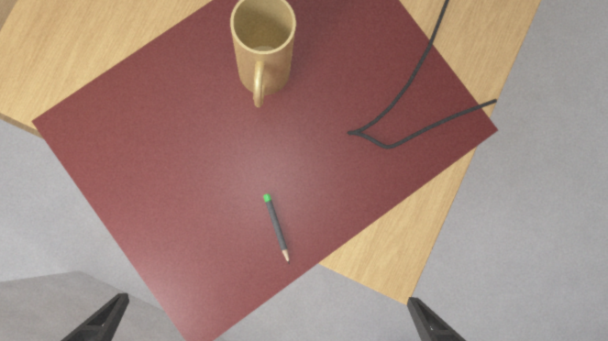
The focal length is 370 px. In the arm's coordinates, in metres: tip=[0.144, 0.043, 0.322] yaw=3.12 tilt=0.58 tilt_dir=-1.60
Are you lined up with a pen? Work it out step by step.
Pen: pixel (276, 225)
Spot straight below the gripper: (268, 259)
Gap right in the picture ~ 0.009 m
Gap up in the picture ~ 0.045 m
Picture right, in the arm's axes = (cos(yaw), sin(yaw)) = (cos(3.12), sin(3.12)) = (-1.000, 0.022)
Picture up, in the arm's axes = (-sin(yaw), cos(yaw)) = (-0.022, -1.000)
Move = gap right * picture right + gap up * picture up = 0.009 * (-1.000, 0.022) + 0.045 * (-0.022, -1.000) = (-0.010, -0.045) m
New position = tip + move = (0.144, 0.043) + (-0.010, -0.045) = (0.134, -0.002) m
Distance to move = sqrt((-0.010)**2 + (-0.045)**2) = 0.046 m
Lined up (within 0.02 m)? 0.046 >= 0.02, so no
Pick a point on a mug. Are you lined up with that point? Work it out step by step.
Mug: pixel (263, 32)
Spot straight below the gripper: (268, 259)
Gap right in the picture ~ -0.011 m
Gap up in the picture ~ 0.296 m
Picture right, in the arm's axes = (cos(yaw), sin(yaw)) = (cos(3.12), sin(3.12)) = (-1.000, 0.022)
Picture up, in the arm's axes = (-sin(yaw), cos(yaw)) = (-0.022, -1.000)
Move = gap right * picture right + gap up * picture up = -0.011 * (-1.000, 0.022) + 0.296 * (-0.022, -1.000) = (0.004, -0.296) m
New position = tip + move = (0.144, 0.043) + (0.004, -0.296) = (0.148, -0.253) m
Distance to move = sqrt(0.004**2 + (-0.296)**2) = 0.296 m
Lined up (within 0.02 m)? 0.296 >= 0.02, so no
